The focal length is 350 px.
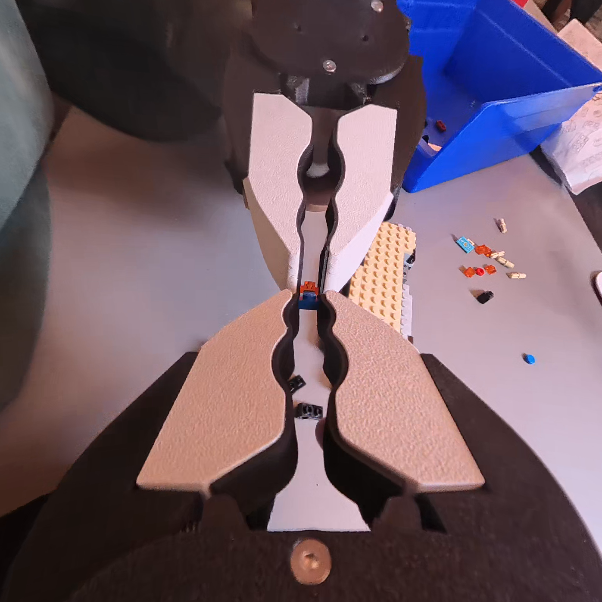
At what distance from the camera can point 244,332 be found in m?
0.104

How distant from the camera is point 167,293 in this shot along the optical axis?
0.747ft

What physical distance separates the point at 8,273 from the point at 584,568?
0.805 ft

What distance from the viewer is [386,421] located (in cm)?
7.4

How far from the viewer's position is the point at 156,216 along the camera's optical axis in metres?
0.257

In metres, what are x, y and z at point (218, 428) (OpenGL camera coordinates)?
(-0.017, -0.027, -0.073)

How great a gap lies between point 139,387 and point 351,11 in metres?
0.216

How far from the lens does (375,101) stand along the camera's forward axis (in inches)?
6.37

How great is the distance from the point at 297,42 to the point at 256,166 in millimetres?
62

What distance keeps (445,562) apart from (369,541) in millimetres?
11

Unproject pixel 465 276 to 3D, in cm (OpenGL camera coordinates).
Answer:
(15.1, 2.1, -31.4)

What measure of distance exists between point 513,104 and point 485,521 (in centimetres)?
34.5

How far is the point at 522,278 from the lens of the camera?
0.335 m

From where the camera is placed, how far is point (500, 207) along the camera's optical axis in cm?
38.9

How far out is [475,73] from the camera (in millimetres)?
506

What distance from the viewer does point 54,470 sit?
164 mm

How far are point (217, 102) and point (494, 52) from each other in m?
0.424

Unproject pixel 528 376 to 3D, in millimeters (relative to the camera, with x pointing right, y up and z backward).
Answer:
(184, -62, -272)
